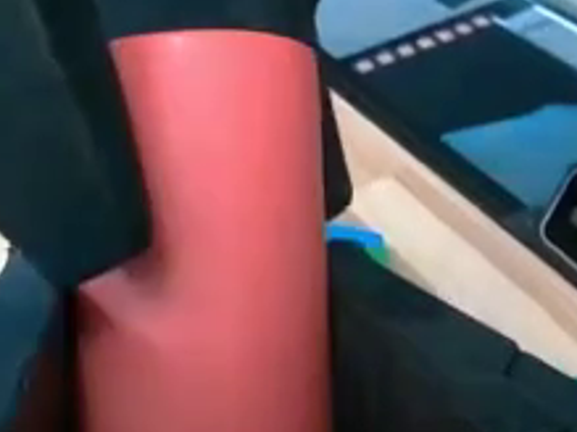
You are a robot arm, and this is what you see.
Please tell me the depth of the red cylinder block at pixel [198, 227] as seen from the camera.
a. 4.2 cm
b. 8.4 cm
b
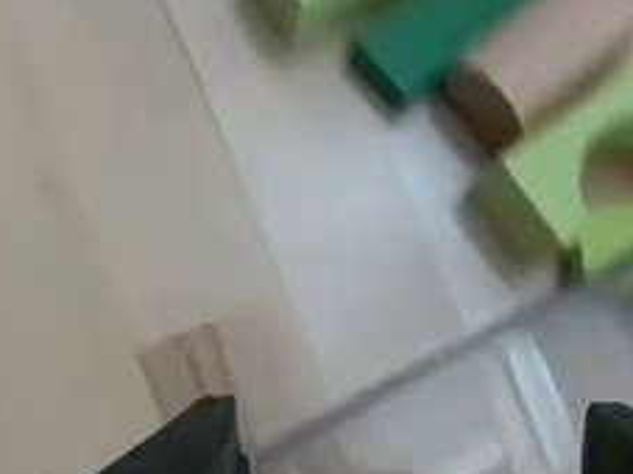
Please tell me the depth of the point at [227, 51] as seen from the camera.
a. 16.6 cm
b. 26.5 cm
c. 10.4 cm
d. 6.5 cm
b
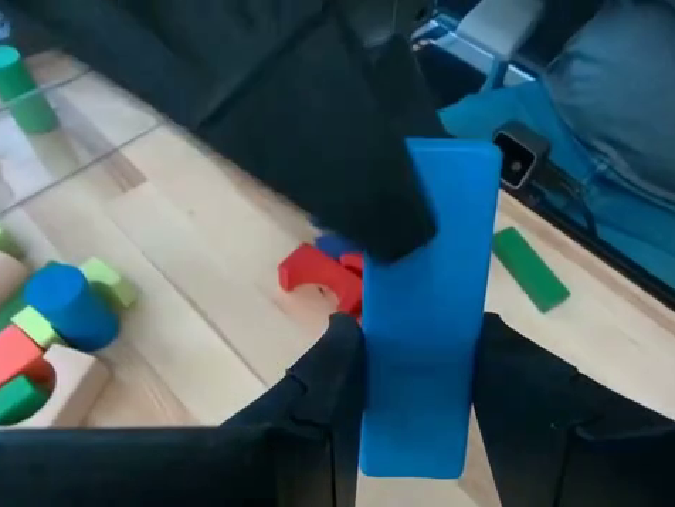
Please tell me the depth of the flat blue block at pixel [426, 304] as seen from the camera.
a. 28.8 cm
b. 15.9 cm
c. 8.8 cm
c
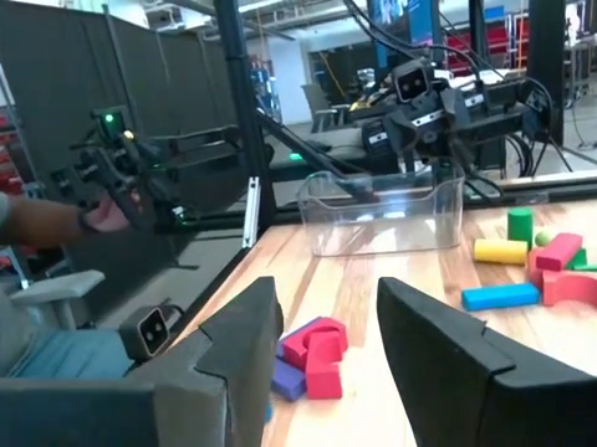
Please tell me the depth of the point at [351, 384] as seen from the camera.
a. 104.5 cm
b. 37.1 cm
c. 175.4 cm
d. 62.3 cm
b
